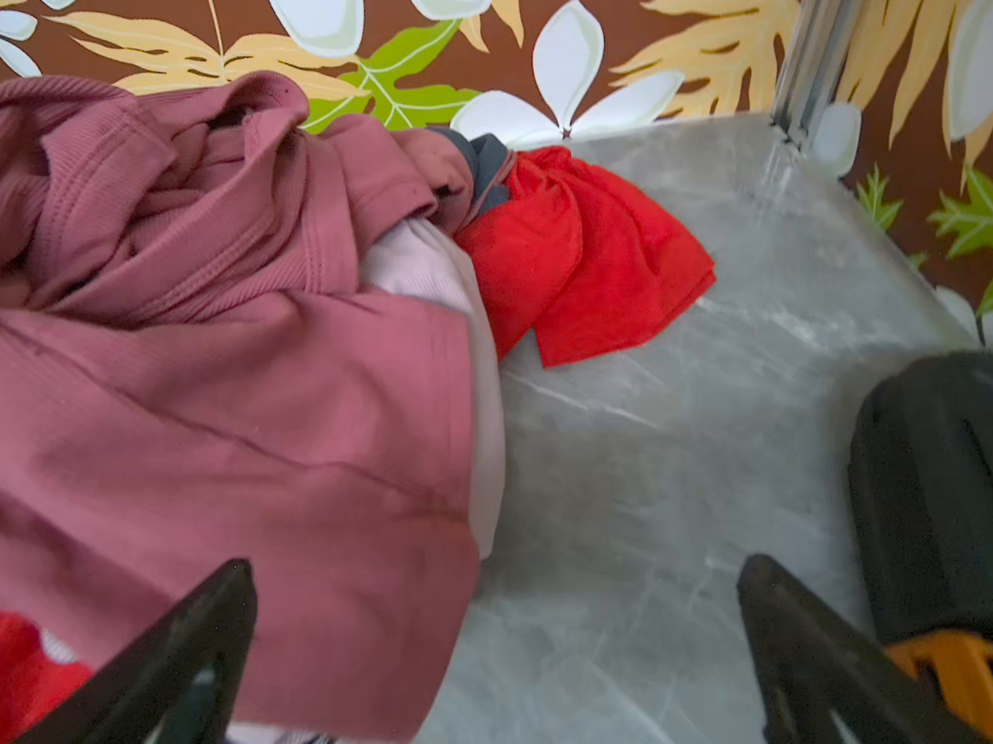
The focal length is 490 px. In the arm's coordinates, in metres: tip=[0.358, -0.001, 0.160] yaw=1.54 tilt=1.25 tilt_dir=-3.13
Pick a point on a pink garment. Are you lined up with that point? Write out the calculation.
Pink garment: at (135, 364)
Where the gripper would land if it went straight down: (538, 707)
Error right in the picture ≈ -0.097 m
Error up in the picture ≈ 0.054 m
Picture right, in the arm's axes = (cos(yaw), sin(yaw)) = (cos(1.54), sin(1.54)) = (0.031, 1.000)
Picture up, in the arm's axes = (-sin(yaw), cos(yaw)) = (-1.000, 0.031)
Move = error right × picture right + error up × picture up = -0.097 × (0.031, 1.000) + 0.054 × (-1.000, 0.031) = (-0.057, -0.095) m
New position = tip + move = (0.358, -0.001) + (-0.057, -0.095) = (0.301, -0.096) m
Distance to move = √((-0.057)² + (-0.095)²) = 0.111 m
Lined up (within 0.02 m)? 0.111 ≥ 0.02, so no
